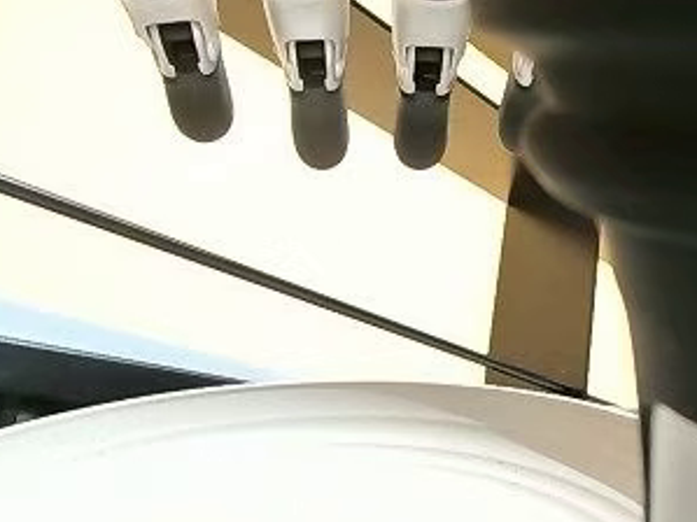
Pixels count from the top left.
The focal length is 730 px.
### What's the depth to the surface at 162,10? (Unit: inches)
5.7 inches.

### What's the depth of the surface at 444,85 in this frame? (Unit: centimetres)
17.5 centimetres.

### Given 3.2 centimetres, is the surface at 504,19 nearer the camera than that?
No.

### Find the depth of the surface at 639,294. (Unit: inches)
2.6 inches.

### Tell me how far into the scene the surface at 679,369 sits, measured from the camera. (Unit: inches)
2.7 inches.

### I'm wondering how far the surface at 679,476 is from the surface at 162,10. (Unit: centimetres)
12.3 centimetres.

